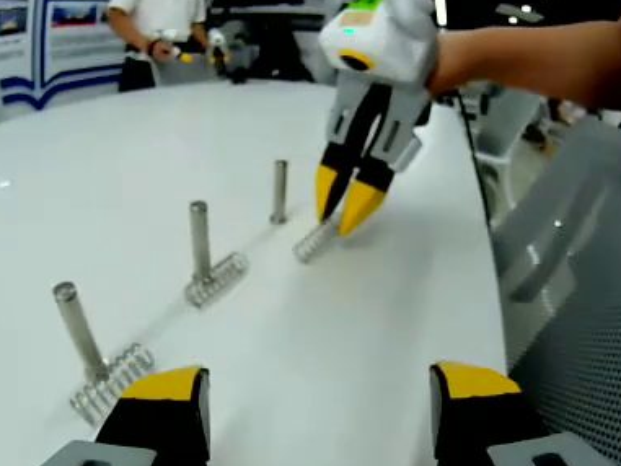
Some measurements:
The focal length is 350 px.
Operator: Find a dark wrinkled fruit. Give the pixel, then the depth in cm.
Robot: not visible
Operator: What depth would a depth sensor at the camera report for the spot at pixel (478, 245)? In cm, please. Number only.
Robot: 32.5
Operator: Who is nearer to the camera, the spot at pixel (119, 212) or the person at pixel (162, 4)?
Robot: spot at pixel (119, 212)
